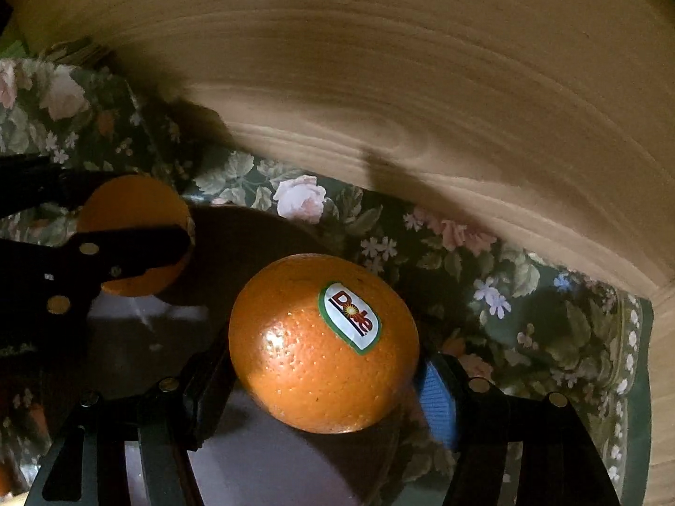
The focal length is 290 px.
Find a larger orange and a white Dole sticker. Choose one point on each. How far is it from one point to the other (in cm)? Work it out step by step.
Larger orange: pixel (325, 342), depth ≈ 7.3 cm
White Dole sticker: pixel (344, 310), depth ≈ 7.7 cm
Gap in the image plane ≈ 0.9 cm
Depth gap = 7.7 − 7.3 = 0.4 cm
Distance = √(gap in the image plane² + depth gap²) = √(0.9² + 0.4²) = 1.0 cm
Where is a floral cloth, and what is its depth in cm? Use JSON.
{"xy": [527, 323], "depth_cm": 13.9}
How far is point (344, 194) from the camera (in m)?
0.184
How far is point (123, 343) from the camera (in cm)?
12.7
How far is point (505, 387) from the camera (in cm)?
12.6
